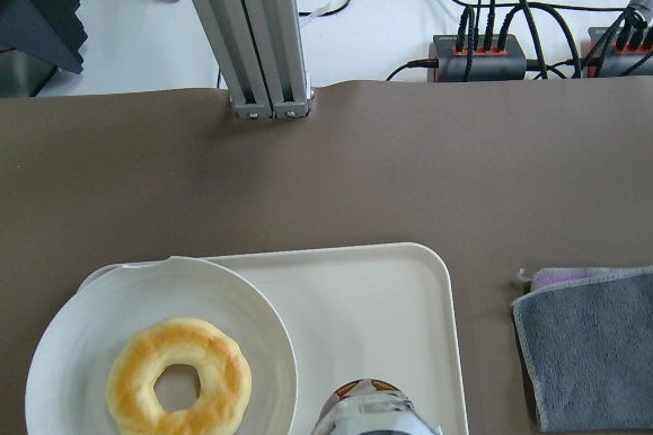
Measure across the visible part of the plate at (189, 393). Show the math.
Actual span ~ 19.8 cm
Edge pixels: (26, 393), (296, 393)
Apparent span = 296 - 26 = 270 px
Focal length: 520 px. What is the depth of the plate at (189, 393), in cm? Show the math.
Distance from the camera = focal length * actual span / apparent span = 520 * 19.8 / 270 = 38.1 cm
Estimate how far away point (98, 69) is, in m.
0.594
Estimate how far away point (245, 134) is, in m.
0.464
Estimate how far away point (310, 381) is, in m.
0.420
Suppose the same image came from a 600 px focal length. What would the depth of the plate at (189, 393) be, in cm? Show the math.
Distance from the camera = focal length * actual span / apparent span = 600 * 19.8 / 270 = 44.0 cm
